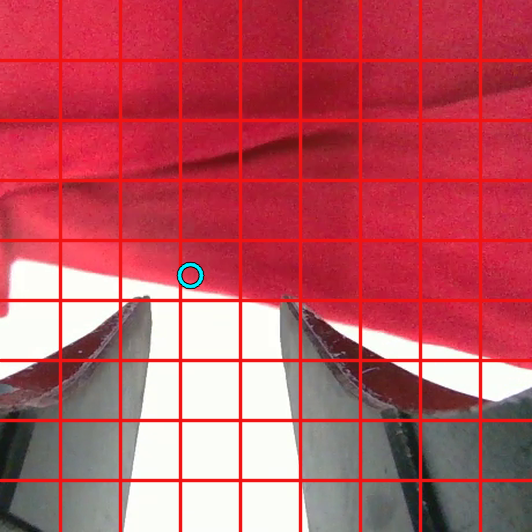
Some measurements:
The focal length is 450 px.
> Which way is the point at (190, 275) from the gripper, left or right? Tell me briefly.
Left for the point at (190, 275).
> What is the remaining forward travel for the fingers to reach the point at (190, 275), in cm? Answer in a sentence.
The point at (190, 275) is 6.6cm ahead.
